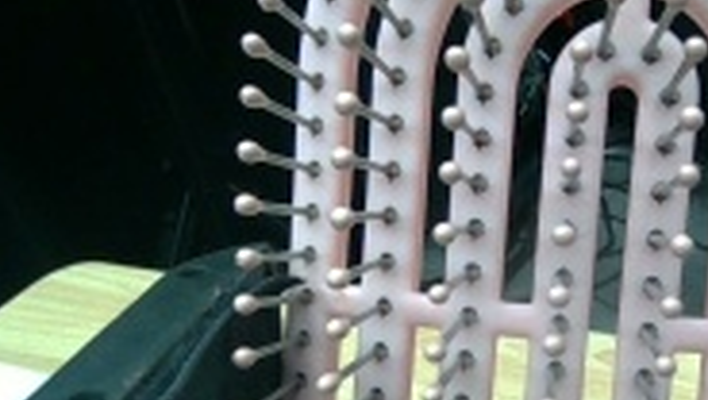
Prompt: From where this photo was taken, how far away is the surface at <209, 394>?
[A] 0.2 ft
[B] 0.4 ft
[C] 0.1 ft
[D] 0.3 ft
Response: [D] 0.3 ft

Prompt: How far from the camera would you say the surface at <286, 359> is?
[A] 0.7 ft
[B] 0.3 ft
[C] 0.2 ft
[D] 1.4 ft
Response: [B] 0.3 ft

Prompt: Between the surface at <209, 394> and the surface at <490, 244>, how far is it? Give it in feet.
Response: 0.1 ft

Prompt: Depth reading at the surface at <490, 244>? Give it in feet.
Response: 0.3 ft

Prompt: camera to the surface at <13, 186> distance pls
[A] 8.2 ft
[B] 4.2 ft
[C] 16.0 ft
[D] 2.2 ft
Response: [B] 4.2 ft

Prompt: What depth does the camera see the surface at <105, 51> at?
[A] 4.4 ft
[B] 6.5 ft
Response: [A] 4.4 ft

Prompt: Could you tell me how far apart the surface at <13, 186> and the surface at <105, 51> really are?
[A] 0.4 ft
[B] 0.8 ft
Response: [B] 0.8 ft

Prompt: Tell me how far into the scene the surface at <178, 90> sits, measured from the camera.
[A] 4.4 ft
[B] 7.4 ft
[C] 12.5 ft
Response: [A] 4.4 ft

